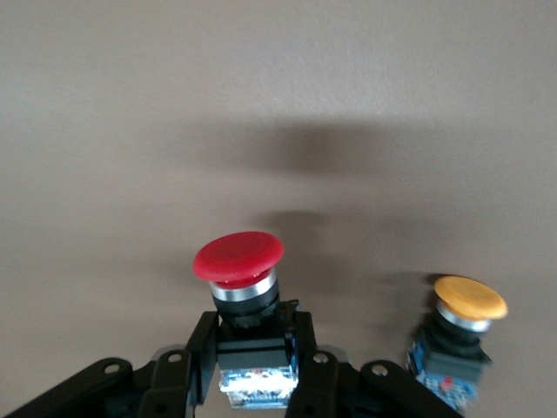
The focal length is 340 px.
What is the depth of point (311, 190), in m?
0.219
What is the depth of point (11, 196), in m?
0.253
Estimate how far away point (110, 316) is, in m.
0.269
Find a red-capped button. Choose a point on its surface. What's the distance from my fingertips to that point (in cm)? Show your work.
Where the fingertips would meet: at (258, 333), depth ≈ 16.4 cm
Red-capped button: at (235, 260), depth ≈ 13.9 cm
Ahead = object depth - fingertip depth = 13.9 - 16.4 = -2.5 cm
Right of the fingertips ≈ -0.8 cm
Down from the fingertips ≈ -3.9 cm
Total distance = sqrt(ahead^2 + right^2 + down^2) = sqrt((-2.5)^2 + (-0.8)^2 + (-3.9)^2) = 4.7 cm
